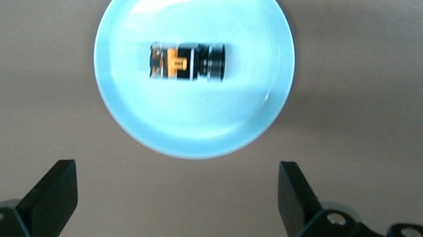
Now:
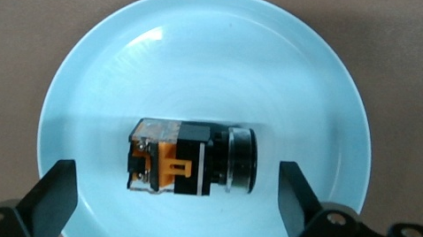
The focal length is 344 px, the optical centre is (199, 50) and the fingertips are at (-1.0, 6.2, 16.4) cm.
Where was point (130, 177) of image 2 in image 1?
[151, 70]
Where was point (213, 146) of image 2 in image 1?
[199, 51]
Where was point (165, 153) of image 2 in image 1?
[171, 55]
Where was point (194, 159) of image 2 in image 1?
[188, 58]
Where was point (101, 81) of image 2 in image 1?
[131, 19]
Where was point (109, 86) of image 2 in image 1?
[136, 22]
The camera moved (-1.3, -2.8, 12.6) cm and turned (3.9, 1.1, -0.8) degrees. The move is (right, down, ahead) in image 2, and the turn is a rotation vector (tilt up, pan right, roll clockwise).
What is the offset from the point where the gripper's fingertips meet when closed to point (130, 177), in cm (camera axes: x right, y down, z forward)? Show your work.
Same point in image 1: (151, 70)
Lens distortion: small
With the camera's turn undone = (151, 70) rotated by (-3.9, -1.1, 0.8) degrees = (143, 93)
Disparity in y = 93 - 177 = -84 px
Pixels from centre = 93 - 50 = 43 px
Depth = (focal length * move down - pixels from centre * move ahead) / disparity = (344 * (-2.8) - 43 * 12.6) / (-84) = (-963.2 - 541.8) / (-84) = -1505 / (-84) = 17.9 cm
Right of the camera = (x - centre x) * depth / focal length = (130 - 199) * 17.9 / 344 = -3.6 cm
Down from the camera = (y - centre y) * depth / focal length = (177 - 50) * 17.9 / 344 = 6.6 cm
From the fingertips = (right, down, depth) - fingertips = (-3.6, 6.6, 17.9) - (-1.0, 6.2, 16.4) = (-2.6, 0.4, 1.5) cm
Would closing now pinch that exact spot? maybe
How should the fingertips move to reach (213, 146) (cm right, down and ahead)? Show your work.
Same point in image 1: (199, 51)
Lens distortion: small
With the camera's turn undone = (199, 51) rotated by (-3.9, -1.1, 0.8) degrees = (192, 74)
Disparity in y = 74 - 146 = -72 px
Pixels from centre = 74 - 50 = 24 px
Depth = (focal length * move down - pixels from centre * move ahead) / disparity = (344 * (-2.8) - 24 * 12.6) / (-72) = (-963.2 - 302.4) / (-72) = -1265.6 / (-72) = 17.6 cm
Right of the camera = (x - centre x) * depth / focal length = (213 - 199) * 17.6 / 344 = 0.7 cm
Down from the camera = (y - centre y) * depth / focal length = (146 - 50) * 17.6 / 344 = 4.9 cm
From the fingertips = (right, down, depth) - fingertips = (0.7, 4.9, 17.6) - (-1.0, 6.2, 16.4) = (1.7, -1.3, 1.2) cm
Would closing now pinch that exact spot? maybe
